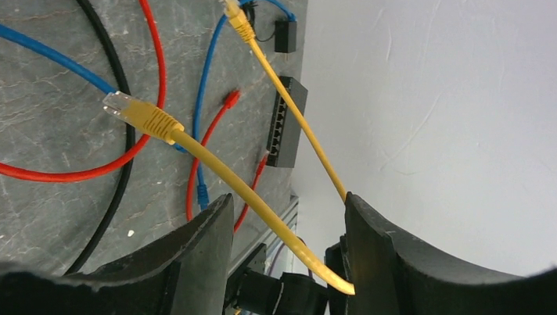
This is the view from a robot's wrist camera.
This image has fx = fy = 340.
Prompt: If I drew a straight line from the surface at x=436, y=11 to the black switch located at x=283, y=123, how long would it be, in millimetres? Just the number.
Response: 359

Prompt: How far from the surface at x=265, y=80 is the surface at x=380, y=287, in millimetres? Just the number.
Response: 487

Prompt: how far is the surface at x=502, y=82 from the surface at x=415, y=115 in real life
Measure in millimetres. Just the number.
Response: 165

Prompt: The black switch located at x=283, y=123 — depth, in millimetres? Just the number.
Response: 590

Prompt: For this image, determine the depth of the surface at x=412, y=134. Measure in millimetres. Just the number.
Response: 693

Prompt: From where the camera stands, is the surface at x=177, y=73 or the surface at x=415, y=115 closer?
Response: surface at x=177, y=73

Prompt: Using depth, how far is the surface at x=177, y=73 from the surface at x=412, y=134, in millimetres? Just the number.
Response: 517

Prompt: what is distance of the surface at x=380, y=287 to the camera
Measure in millimetres. Just the number.
Response: 85

